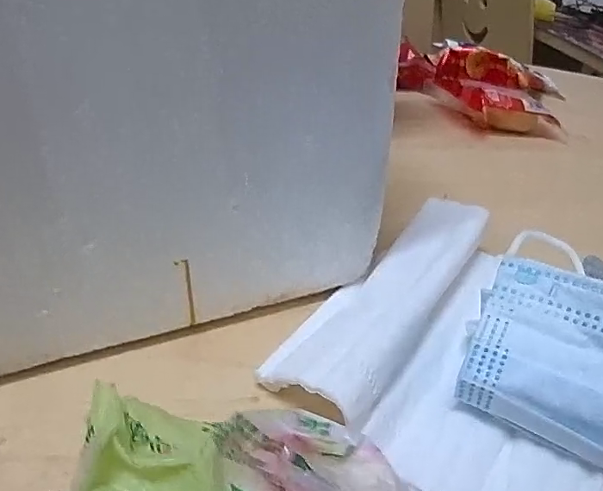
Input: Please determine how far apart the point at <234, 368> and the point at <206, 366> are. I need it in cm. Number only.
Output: 0.9
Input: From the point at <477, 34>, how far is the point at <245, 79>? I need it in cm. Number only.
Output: 98.8
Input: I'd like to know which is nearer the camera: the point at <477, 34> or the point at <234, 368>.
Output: point at <234, 368>
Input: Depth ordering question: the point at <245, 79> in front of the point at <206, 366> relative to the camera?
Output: Yes
